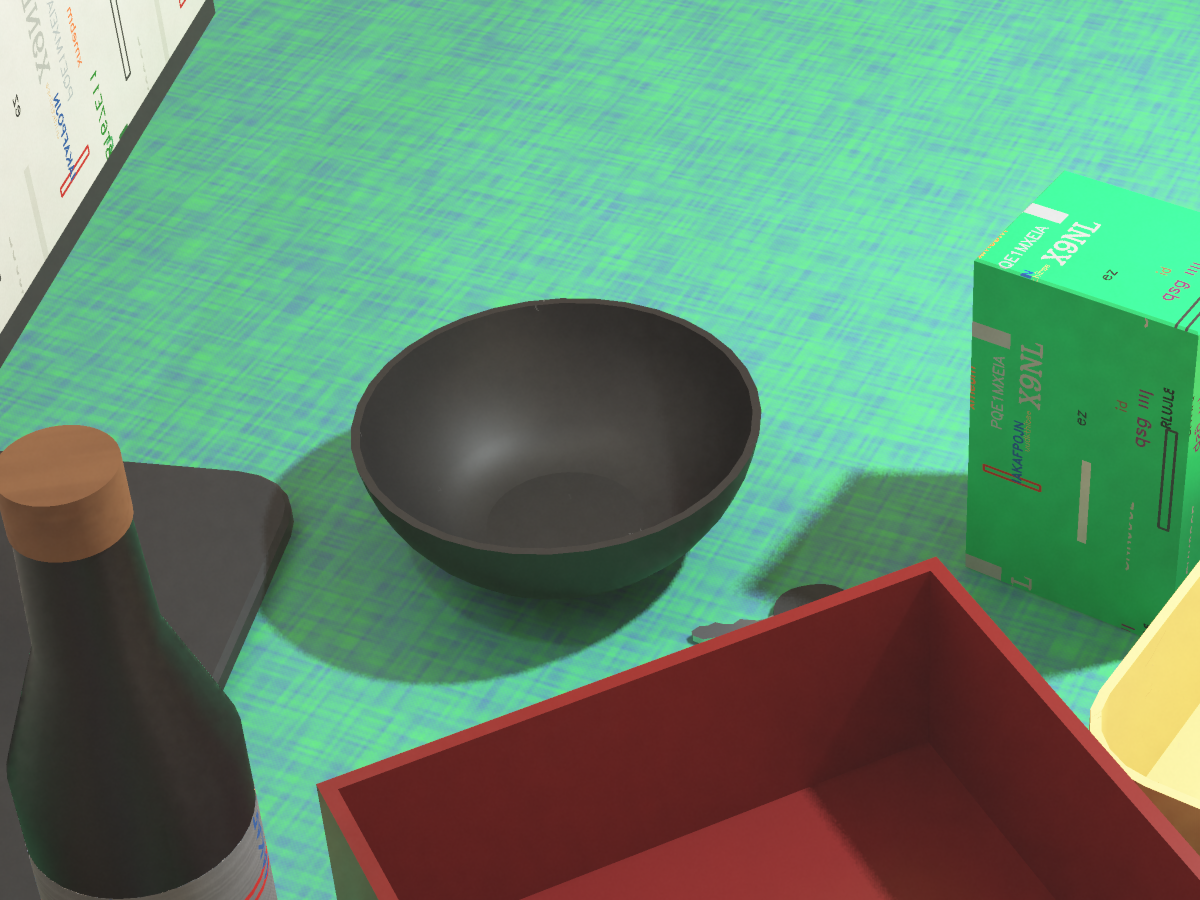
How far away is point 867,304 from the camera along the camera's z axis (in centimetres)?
105.7

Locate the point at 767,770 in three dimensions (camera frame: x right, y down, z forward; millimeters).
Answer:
(51, 98, 844)

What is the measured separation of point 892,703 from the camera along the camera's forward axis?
2.793 feet

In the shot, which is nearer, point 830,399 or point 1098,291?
point 1098,291

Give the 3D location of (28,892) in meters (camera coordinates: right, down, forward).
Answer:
(-0.173, 0.134, 0.833)

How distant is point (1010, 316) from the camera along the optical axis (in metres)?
0.859

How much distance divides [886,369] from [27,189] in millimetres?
322

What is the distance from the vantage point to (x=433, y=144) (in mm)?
1165

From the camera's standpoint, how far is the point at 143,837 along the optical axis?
67.5 centimetres

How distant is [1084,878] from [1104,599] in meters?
0.138

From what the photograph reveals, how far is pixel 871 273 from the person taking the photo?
1073 mm

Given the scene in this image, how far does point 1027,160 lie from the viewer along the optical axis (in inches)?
44.40

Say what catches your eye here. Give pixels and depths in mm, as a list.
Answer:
- bowl [557,444]: 990 mm

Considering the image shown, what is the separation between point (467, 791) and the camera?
0.792m

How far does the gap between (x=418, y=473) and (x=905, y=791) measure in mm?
217

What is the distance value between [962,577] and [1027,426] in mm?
73

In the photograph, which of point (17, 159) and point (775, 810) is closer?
point (775, 810)
